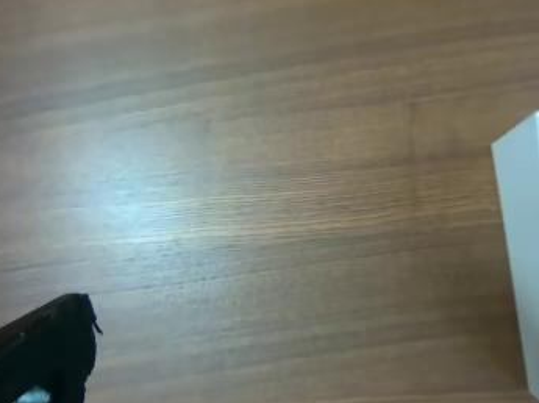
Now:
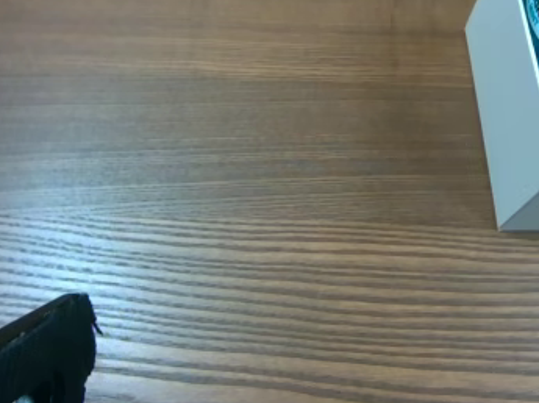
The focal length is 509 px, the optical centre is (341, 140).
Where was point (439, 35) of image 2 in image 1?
[463, 155]
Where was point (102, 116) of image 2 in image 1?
[128, 304]
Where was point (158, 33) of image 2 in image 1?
[164, 194]
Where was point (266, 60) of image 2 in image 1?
[280, 215]
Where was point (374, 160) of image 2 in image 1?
[403, 324]
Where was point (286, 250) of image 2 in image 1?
out of view
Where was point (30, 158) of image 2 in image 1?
hidden
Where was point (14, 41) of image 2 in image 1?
[23, 223]
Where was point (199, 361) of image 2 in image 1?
out of view
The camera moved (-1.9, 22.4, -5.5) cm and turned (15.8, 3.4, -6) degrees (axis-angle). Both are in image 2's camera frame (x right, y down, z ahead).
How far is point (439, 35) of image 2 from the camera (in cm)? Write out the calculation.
In image 1: (463, 155)
Lens distortion: small
Corrected for the turn = (463, 155) rotated by (-15.8, -3.4, 6) degrees = (427, 311)
Shift in y = 311 - 35 = 276 px
Pixels from centre = 311 - 140 = 171 px
Depth = (focal length * move down - pixels from centre * move ahead) / shift = (509 * 22.4 - 171 * (-5.5)) / 276 = (11401.6 - (-940.5)) / 276 = 12342.1 / 276 = 44.7 cm
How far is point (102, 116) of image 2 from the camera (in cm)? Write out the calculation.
In image 1: (128, 304)
Lens distortion: small
Corrected for the turn = (128, 304) rotated by (-15.8, -3.4, 6) degrees = (32, 456)
Shift in y = 456 - 116 = 340 px
Pixels from centre = 456 - 140 = 316 px
Depth = (focal length * move down - pixels from centre * move ahead) / shift = (509 * 22.4 - 316 * (-5.5)) / 340 = (11401.6 - (-1738)) / 340 = 13139.6 / 340 = 38.6 cm
